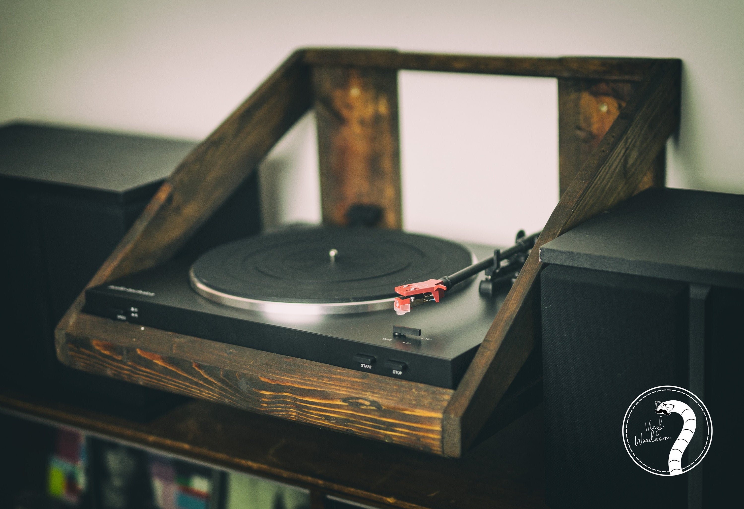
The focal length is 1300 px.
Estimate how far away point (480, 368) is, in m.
1.093
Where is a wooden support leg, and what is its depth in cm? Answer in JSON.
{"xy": [358, 141], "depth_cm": 152.9}
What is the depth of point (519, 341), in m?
1.127
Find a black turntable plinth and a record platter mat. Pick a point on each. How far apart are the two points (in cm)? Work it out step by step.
Black turntable plinth: pixel (316, 300), depth: about 120.5 cm
Record platter mat: pixel (323, 268), depth: about 131.0 cm
Offset across the image: about 2.9 cm
Depth offset = 131.0 - 120.5 = 10.5 cm
Distance = sqrt(offset across the image^2 + depth offset^2) = sqrt(2.9^2 + 10.5^2) = 10.9 cm
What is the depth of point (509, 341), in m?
1.111
